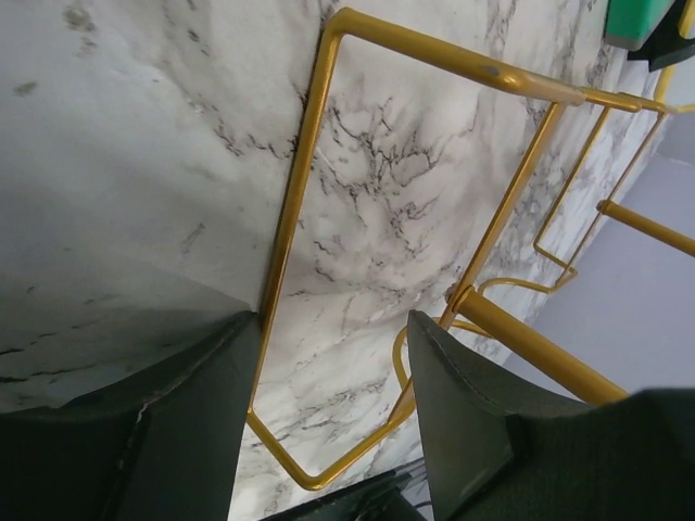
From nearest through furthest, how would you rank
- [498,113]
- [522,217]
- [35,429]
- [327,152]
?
[35,429], [327,152], [498,113], [522,217]

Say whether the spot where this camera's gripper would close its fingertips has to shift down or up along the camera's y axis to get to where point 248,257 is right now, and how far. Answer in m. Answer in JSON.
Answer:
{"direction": "up", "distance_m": 0.021}

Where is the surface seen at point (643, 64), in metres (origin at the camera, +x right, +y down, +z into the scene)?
(0.256, -0.176, 0.369)

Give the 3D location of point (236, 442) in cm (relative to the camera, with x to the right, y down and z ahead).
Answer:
(-3.3, 5.0, 12.0)

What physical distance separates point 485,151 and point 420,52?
144mm

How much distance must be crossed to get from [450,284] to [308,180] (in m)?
0.19

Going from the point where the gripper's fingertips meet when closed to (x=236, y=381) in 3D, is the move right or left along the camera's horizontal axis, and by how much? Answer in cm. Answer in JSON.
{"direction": "left", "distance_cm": 2.6}

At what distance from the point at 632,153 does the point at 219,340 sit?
2.210 ft

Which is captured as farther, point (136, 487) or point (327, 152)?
point (327, 152)

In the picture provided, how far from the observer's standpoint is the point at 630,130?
1.619 ft

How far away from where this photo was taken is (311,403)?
0.761 feet

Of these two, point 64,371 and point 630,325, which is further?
point 630,325

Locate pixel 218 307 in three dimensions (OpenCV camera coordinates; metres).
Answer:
(-0.042, 0.013, 0.136)

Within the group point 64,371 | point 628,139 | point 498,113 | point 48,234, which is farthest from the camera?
point 628,139

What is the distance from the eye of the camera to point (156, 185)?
9.8cm

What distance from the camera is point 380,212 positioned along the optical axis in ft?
0.58

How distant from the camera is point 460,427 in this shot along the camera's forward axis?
7.7 centimetres

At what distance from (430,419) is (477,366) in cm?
2.3

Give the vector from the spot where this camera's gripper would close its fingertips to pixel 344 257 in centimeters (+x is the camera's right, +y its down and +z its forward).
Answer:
(0.4, -2.2, 2.7)

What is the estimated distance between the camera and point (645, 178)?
84.6 cm

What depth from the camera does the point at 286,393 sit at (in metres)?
0.20

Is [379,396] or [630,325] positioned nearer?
[379,396]

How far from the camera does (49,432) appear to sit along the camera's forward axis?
0.05 m

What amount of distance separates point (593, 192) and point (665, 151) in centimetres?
46.0

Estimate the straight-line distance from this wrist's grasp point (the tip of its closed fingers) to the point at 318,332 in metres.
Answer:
0.05

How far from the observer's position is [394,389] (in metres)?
0.34

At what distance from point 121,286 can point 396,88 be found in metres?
0.10
